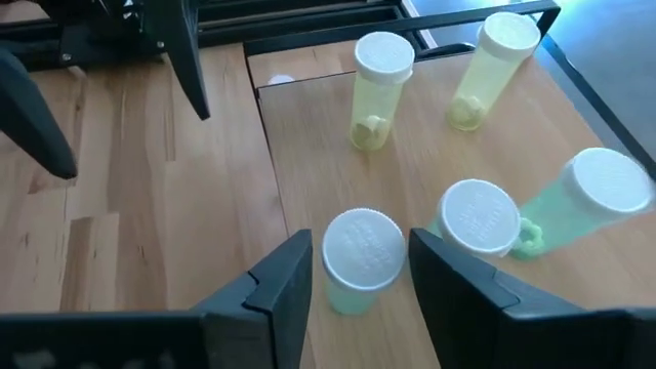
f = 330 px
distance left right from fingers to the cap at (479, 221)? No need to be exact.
Something like 4 centimetres right.
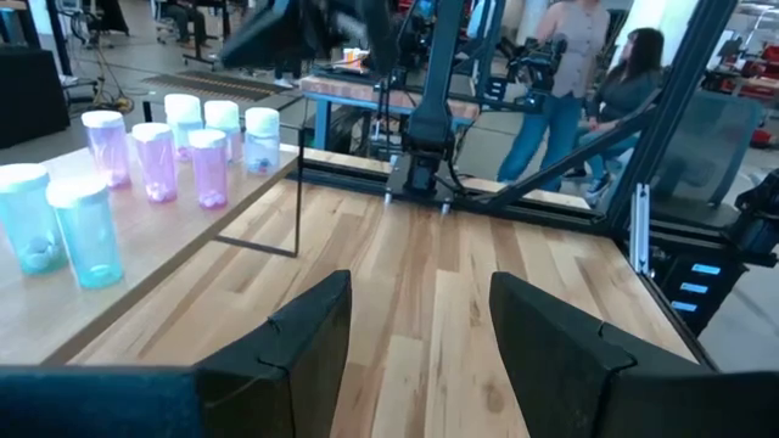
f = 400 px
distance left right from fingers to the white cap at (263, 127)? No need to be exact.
Something like 14 centimetres left.
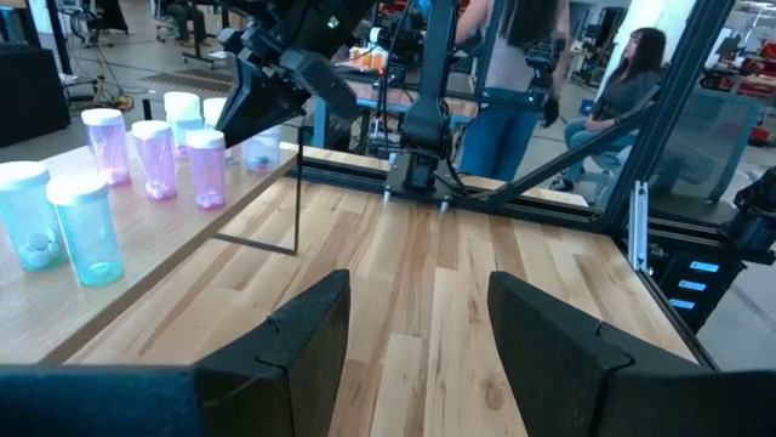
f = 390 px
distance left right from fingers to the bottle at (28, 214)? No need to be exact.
Something like 22 centimetres left.
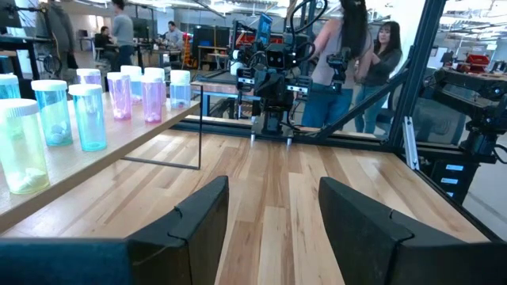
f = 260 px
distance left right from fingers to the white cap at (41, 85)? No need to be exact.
Something like 21 centimetres left.
